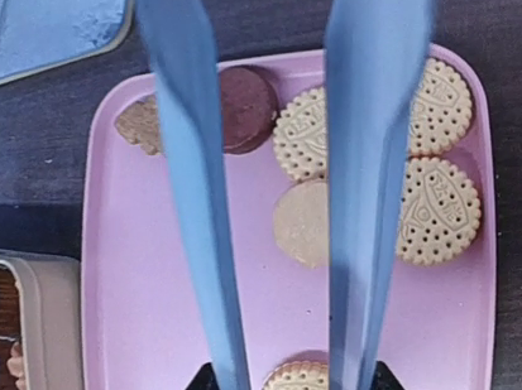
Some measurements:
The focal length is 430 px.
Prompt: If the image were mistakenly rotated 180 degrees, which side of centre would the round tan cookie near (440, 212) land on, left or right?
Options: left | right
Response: left

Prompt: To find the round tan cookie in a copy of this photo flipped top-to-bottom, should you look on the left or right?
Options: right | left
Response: right

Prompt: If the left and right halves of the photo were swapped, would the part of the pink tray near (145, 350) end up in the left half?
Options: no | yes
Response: no

